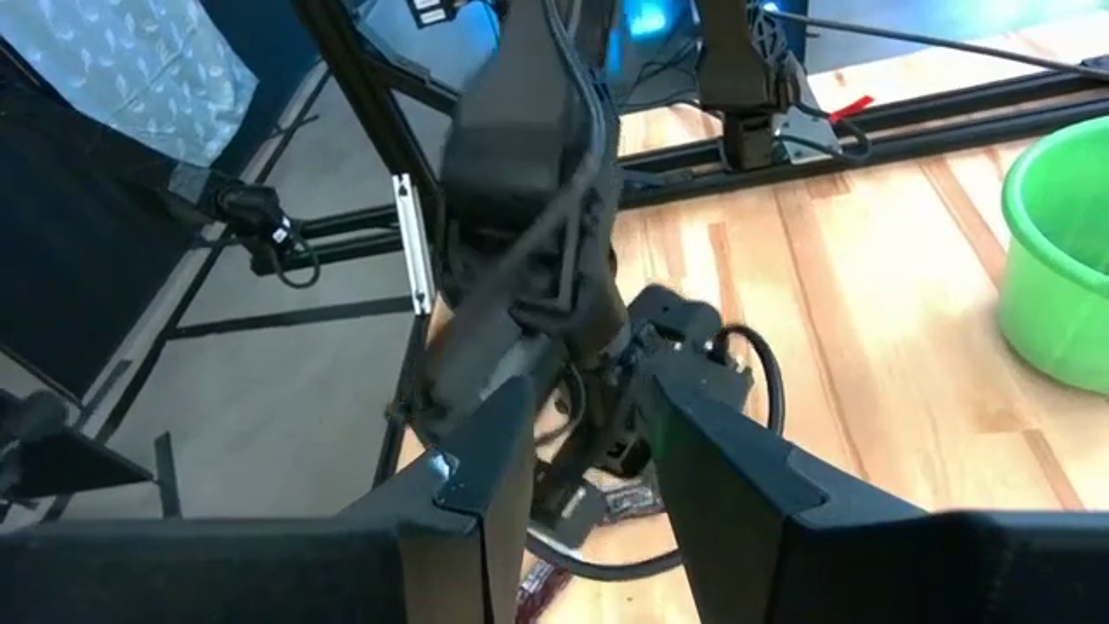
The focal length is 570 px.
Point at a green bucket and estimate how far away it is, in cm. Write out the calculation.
Pixel: (1052, 312)
Opposite edges: (1053, 134), (1053, 377)
Size in the image = 377 − 134 = 243 px
Actual size ≈ 16.3 cm
Depth = focal length × actual size / size in the image = 570 × 16.3 / 243 = 38.2 cm
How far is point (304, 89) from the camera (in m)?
3.045
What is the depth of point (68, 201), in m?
2.001
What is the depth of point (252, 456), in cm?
166.5
